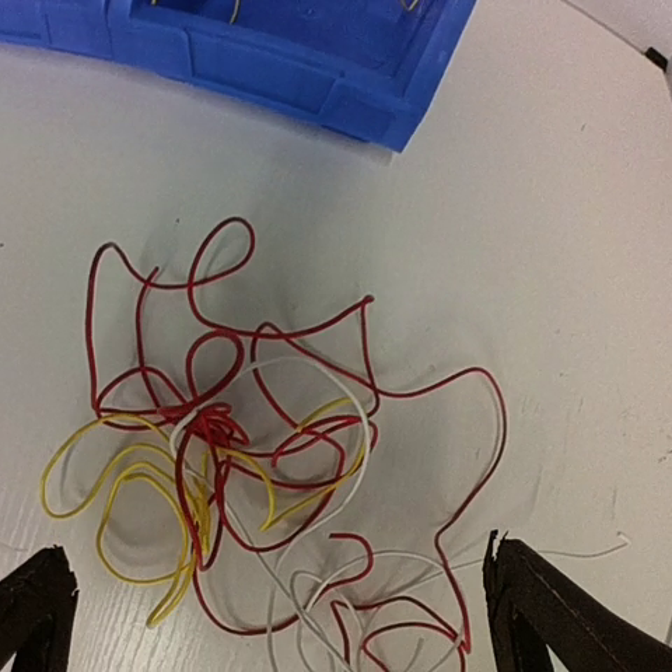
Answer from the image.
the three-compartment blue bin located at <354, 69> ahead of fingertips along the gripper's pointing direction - 16 centimetres
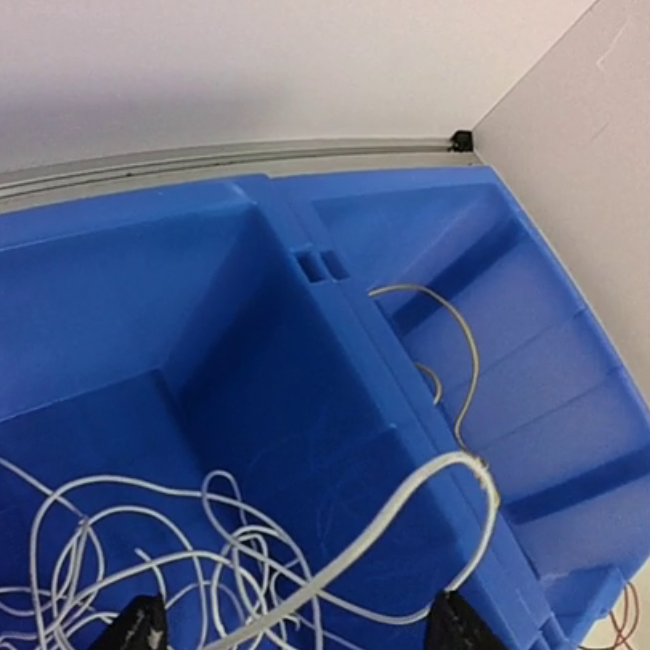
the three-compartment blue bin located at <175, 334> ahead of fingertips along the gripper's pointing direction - 13 centimetres
